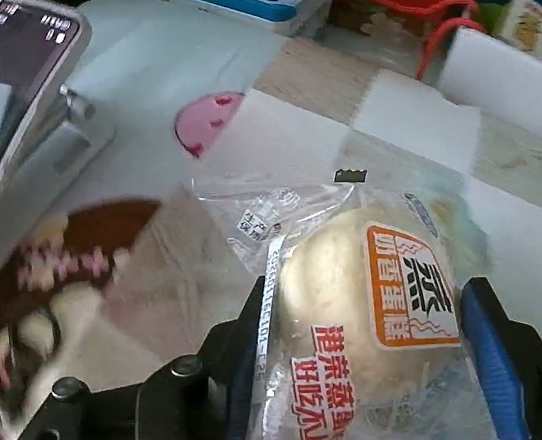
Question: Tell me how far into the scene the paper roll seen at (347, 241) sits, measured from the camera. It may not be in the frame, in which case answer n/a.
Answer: n/a

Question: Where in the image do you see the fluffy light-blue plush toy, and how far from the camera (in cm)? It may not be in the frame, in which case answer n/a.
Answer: n/a

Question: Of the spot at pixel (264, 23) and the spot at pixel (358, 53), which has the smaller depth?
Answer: the spot at pixel (264, 23)

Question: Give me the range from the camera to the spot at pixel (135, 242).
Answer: 16.9 cm

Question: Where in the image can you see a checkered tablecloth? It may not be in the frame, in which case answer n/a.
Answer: (508, 148)

